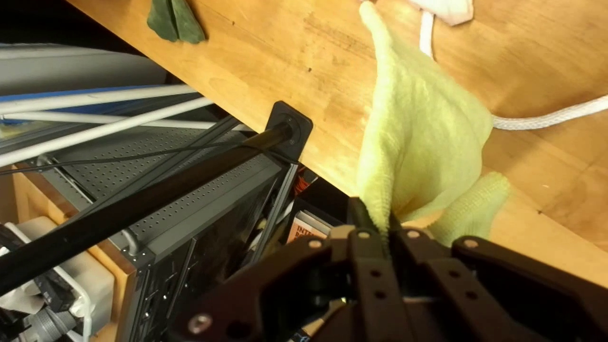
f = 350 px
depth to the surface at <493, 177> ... 6.6 in
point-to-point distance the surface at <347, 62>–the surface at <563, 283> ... 17.1 in
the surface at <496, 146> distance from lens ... 17.2 in
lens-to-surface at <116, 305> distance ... 40.4 in
